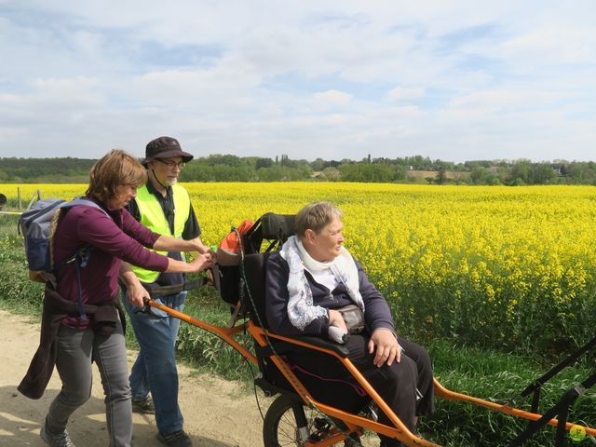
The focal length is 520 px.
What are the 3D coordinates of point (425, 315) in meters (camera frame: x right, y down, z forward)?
(1.28, 0.93, 5.26)

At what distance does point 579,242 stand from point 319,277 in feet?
15.5

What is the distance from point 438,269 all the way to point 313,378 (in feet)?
10.4

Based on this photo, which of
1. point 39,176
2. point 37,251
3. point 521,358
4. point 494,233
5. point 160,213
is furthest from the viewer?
point 39,176

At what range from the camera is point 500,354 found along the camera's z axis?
14.6ft

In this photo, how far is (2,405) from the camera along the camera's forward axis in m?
4.18

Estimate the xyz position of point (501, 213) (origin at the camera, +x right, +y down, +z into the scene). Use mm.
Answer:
(4819, -232, 12352)

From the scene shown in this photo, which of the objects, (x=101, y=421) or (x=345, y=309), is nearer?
(x=345, y=309)

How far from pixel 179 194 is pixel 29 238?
116 cm

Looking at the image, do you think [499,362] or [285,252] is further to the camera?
[499,362]

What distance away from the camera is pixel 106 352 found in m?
2.94

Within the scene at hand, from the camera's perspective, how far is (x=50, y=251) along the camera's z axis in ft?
9.07

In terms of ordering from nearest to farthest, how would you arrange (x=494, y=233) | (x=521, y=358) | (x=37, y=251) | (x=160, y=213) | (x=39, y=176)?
(x=37, y=251) → (x=160, y=213) → (x=521, y=358) → (x=494, y=233) → (x=39, y=176)

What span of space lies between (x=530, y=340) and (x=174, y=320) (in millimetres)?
3293

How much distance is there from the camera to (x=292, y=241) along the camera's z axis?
2957mm

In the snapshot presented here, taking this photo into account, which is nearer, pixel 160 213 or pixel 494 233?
pixel 160 213

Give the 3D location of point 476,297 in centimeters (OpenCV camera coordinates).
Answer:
(173, 72, 507)

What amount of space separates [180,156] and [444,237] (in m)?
4.63

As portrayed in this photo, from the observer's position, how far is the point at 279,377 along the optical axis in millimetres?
2896

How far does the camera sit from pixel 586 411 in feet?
10.5

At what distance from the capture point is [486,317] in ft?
16.4

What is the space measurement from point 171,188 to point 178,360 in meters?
2.12

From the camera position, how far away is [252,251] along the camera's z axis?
3240 millimetres
